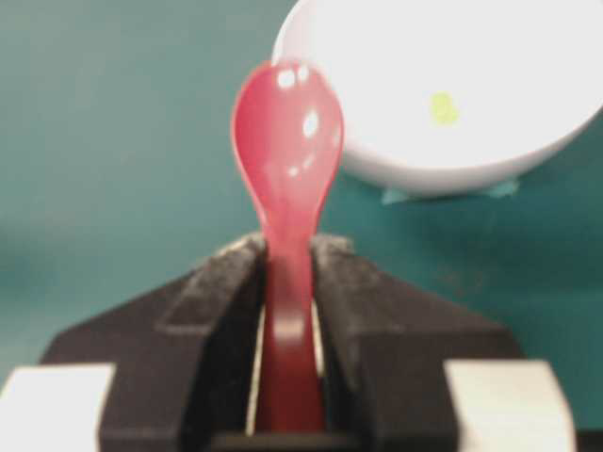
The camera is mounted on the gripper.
Measured from the camera, the point at <543, 347> is 10.2 inches away.
The block at <443, 107> and the bowl at <452, 85> sit about 0.8 inches from each other.
Looking through the camera, the point at <227, 103> is about 14.9 inches away.
In this image, the depth of the bowl at <452, 85> is roughly 13.5 inches.
